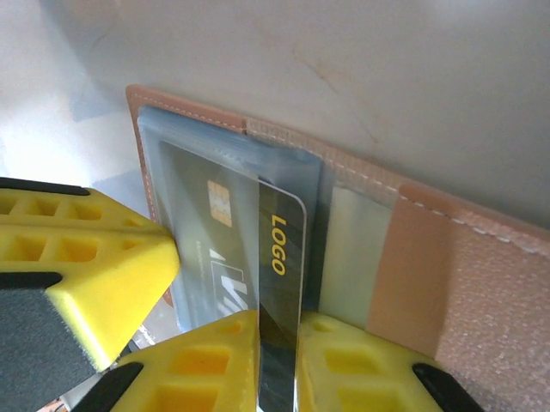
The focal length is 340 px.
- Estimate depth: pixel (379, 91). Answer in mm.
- 59 mm
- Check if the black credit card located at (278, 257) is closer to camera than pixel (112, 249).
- Yes
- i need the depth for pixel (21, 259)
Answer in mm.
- 89 mm
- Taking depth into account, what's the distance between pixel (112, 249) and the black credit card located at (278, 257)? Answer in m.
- 0.052 m
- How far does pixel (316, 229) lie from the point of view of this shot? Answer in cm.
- 7.7 cm
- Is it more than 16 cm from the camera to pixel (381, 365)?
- No
